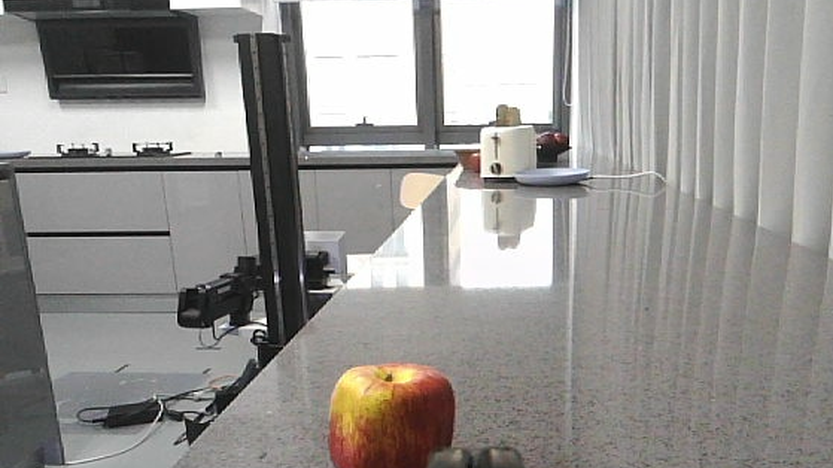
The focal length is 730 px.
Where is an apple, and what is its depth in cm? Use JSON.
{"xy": [391, 425], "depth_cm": 39.1}
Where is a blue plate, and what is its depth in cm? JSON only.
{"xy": [553, 175], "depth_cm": 218.2}
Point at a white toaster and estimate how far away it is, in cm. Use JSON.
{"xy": [511, 149], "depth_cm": 233.4}
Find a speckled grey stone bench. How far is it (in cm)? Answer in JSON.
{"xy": [701, 431], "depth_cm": 49.3}
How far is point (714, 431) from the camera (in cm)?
49.2
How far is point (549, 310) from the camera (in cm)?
81.2
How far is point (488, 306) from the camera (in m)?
0.833
